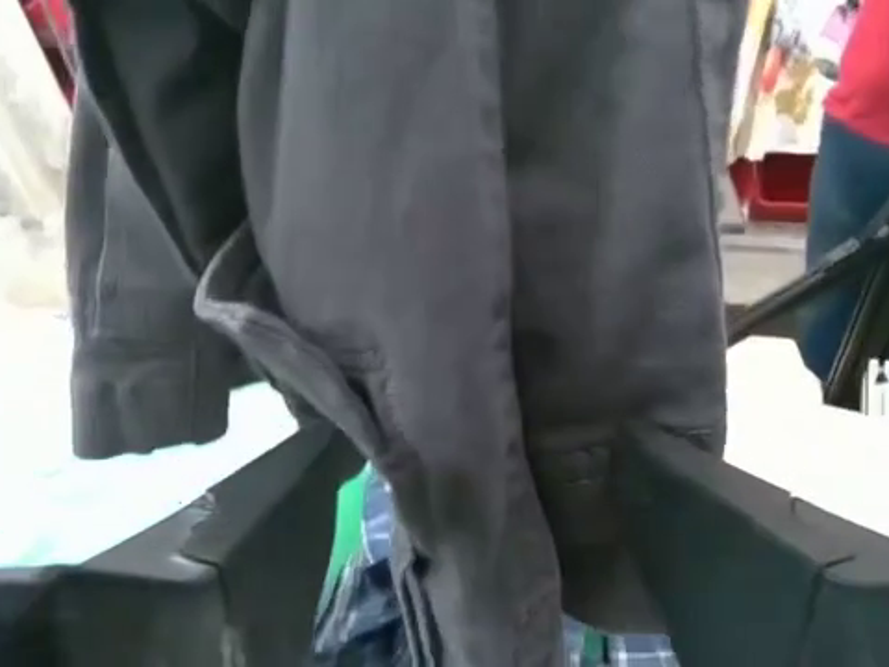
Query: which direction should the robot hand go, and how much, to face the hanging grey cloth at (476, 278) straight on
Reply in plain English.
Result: Move the gripper 2 mm left and 32 mm up.
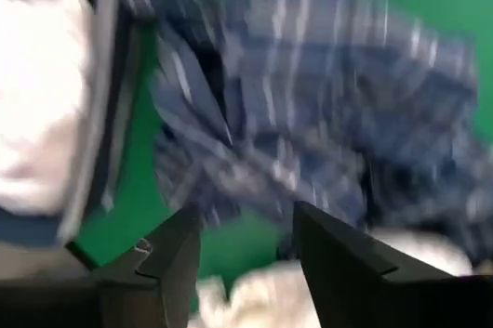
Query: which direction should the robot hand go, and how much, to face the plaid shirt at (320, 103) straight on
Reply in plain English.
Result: Move the gripper 72 mm right and 15 mm up.
